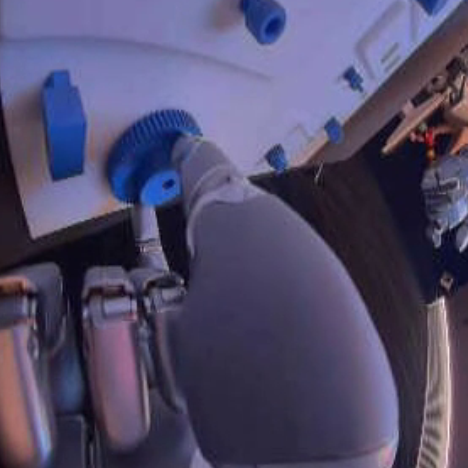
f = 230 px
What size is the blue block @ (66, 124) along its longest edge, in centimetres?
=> about 3.1 centimetres
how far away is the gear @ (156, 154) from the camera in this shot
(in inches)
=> about 4.4 inches
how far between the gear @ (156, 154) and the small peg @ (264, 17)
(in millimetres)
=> about 73 millimetres
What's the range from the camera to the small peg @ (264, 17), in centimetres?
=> about 5.8 centimetres
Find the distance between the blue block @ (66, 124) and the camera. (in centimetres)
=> about 5.4 centimetres
